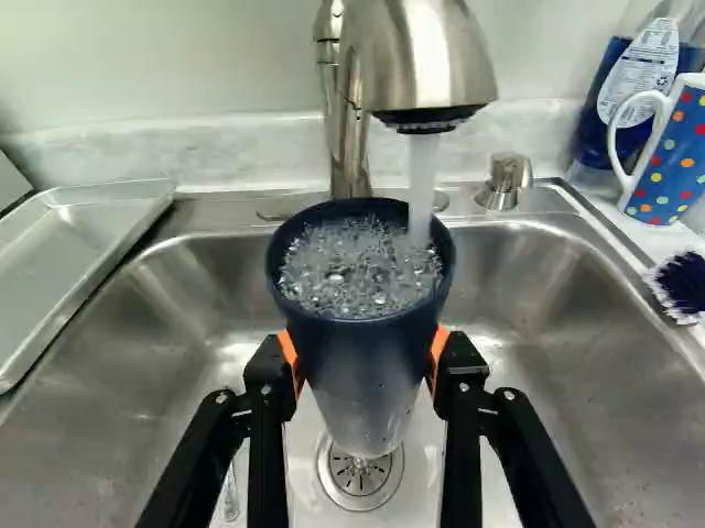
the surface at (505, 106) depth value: 35.5 centimetres
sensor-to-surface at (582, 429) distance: 29.0 centimetres
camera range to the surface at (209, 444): 10.2 centimetres
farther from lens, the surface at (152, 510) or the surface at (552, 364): the surface at (552, 364)
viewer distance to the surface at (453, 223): 33.3 centimetres
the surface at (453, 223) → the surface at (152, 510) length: 34.0 centimetres
